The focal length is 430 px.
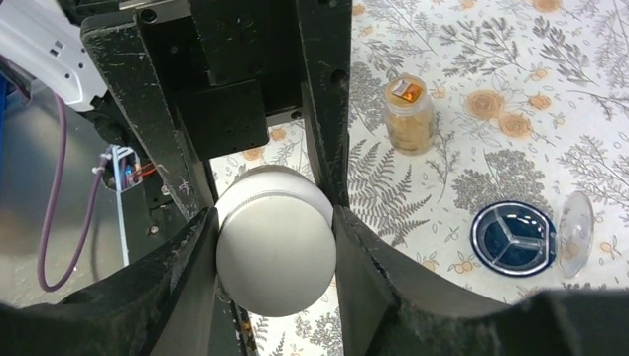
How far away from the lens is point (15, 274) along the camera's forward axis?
582 millimetres

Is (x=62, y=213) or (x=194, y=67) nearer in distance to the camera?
(x=194, y=67)

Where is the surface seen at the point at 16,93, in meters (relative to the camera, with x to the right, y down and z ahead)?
(-0.570, -0.161, 0.764)

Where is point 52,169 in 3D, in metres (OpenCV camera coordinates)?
(-0.420, -0.014, 0.650)

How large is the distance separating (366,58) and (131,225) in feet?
1.27

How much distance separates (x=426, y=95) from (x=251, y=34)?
28.9 centimetres

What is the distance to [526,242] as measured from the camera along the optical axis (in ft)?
1.39

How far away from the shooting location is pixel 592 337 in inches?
1.34

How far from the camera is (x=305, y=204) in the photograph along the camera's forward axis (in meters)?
0.14

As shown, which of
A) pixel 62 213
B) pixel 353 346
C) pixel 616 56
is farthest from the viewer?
pixel 62 213

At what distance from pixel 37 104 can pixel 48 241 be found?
29.1 cm

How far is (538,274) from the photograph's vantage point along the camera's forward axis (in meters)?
0.41

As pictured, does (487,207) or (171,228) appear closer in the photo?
(487,207)

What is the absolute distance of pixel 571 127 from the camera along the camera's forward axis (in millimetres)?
467

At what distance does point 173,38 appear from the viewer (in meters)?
0.18

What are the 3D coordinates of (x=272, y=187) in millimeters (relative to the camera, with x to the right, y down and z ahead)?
(-14, 3, 140)

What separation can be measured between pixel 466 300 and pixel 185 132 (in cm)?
13.7

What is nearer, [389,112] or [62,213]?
[389,112]

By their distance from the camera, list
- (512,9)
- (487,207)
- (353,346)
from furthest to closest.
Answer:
1. (512,9)
2. (487,207)
3. (353,346)

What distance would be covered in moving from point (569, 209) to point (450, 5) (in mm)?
305

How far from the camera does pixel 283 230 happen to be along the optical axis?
13.5 cm

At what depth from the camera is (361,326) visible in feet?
0.33

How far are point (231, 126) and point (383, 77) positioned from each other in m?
0.38
